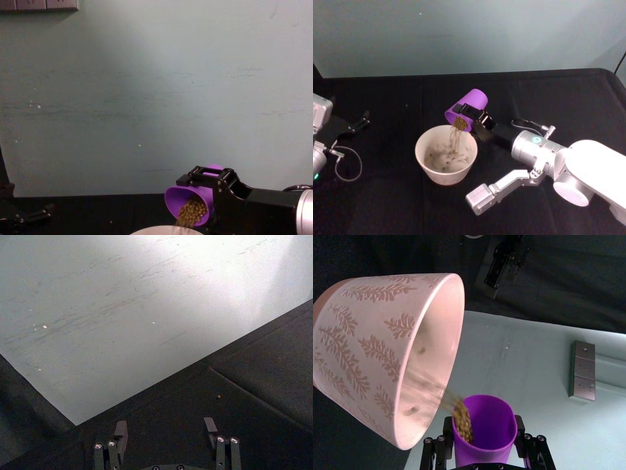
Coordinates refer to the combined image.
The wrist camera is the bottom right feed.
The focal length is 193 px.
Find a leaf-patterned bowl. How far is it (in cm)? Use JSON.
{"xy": [377, 353], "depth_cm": 9.4}
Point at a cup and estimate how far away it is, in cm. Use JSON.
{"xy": [485, 423], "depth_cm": 16.7}
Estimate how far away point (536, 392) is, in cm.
80.3
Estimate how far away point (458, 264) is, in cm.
41.6
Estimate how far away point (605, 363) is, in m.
0.86
